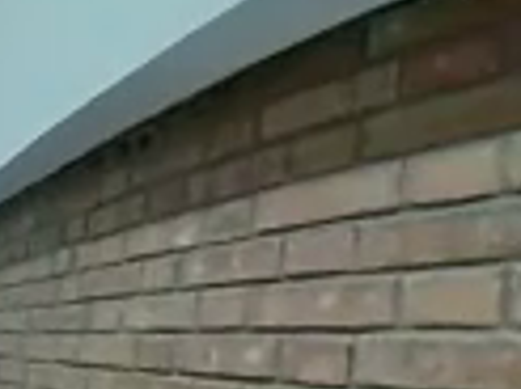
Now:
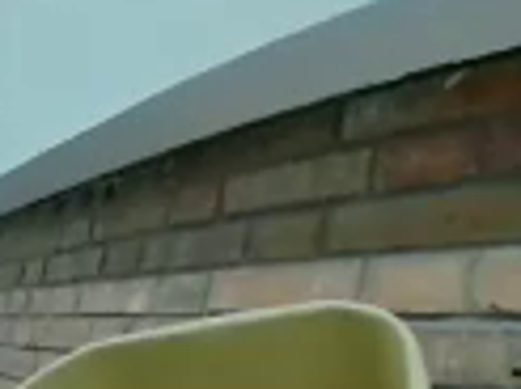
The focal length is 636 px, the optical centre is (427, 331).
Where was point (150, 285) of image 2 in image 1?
[196, 219]
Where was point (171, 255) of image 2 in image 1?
[214, 187]
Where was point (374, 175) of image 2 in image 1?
[403, 84]
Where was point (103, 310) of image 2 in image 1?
[151, 251]
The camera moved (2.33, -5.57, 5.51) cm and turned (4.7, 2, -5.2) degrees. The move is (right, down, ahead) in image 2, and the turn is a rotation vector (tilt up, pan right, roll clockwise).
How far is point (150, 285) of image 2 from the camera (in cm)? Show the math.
In image 1: (196, 219)
Lens distortion: too large to triangulate
Estimated depth ≈ 77.5 cm
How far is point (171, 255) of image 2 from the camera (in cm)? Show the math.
In image 1: (214, 187)
Lens distortion: too large to triangulate
Estimated depth ≈ 75.9 cm
